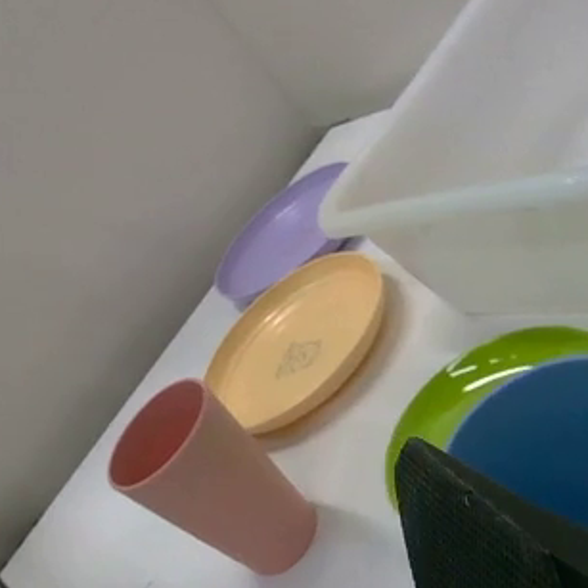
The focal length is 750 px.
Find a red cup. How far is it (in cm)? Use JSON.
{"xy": [188, 462], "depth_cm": 44.1}
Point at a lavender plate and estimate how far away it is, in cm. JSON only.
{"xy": [282, 238], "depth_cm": 84.6}
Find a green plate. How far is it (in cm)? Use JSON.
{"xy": [456, 389], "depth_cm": 47.6}
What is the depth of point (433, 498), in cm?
12.4
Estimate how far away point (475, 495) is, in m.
0.11
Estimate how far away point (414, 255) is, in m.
0.48
